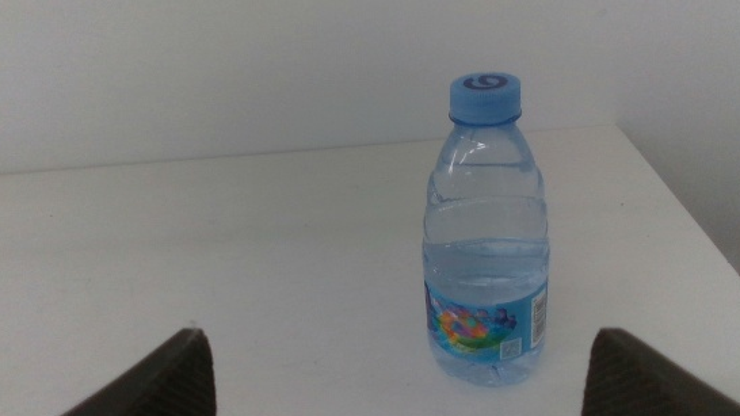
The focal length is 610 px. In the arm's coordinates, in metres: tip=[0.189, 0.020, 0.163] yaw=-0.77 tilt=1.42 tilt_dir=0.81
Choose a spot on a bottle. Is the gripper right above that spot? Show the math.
Bottle: at (485, 218)
Where the gripper would land: below the image
Gap right in the image: about 0.043 m
Gap up in the image: about 0.157 m
Image right, in the arm's axes = (cos(yaw), sin(yaw)) = (cos(-0.77), sin(-0.77)) = (0.718, -0.696)
Image up, in the arm's axes = (-sin(yaw), cos(yaw)) = (0.696, 0.718)
Move = gap right * image right + gap up * image up = 0.043 * (0.718, -0.696) + 0.157 * (0.696, 0.718) = (0.140, 0.083) m
Goal = tip + move = (0.189, 0.020) + (0.140, 0.083) = (0.329, 0.103) m
Distance to move = sqrt(0.140^2 + 0.083^2) = 0.163 m
Lined up (within 0.02 m)? 0.163 >= 0.02, so no
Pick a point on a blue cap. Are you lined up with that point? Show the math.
Blue cap: at (485, 91)
Where the gripper would land: below the image
Gap right in the image: about 0.042 m
Gap up in the image: about 0.156 m
Image right, in the arm's axes = (cos(yaw), sin(yaw)) = (cos(-0.77), sin(-0.77)) = (0.718, -0.696)
Image up, in the arm's axes = (-sin(yaw), cos(yaw)) = (0.696, 0.718)
Move = gap right * image right + gap up * image up = 0.042 * (0.718, -0.696) + 0.156 * (0.696, 0.718) = (0.139, 0.083) m
Goal = tip + move = (0.189, 0.020) + (0.139, 0.083) = (0.328, 0.103) m
Distance to move = sqrt(0.139^2 + 0.083^2) = 0.162 m
Lined up (within 0.02 m)? 0.162 >= 0.02, so no
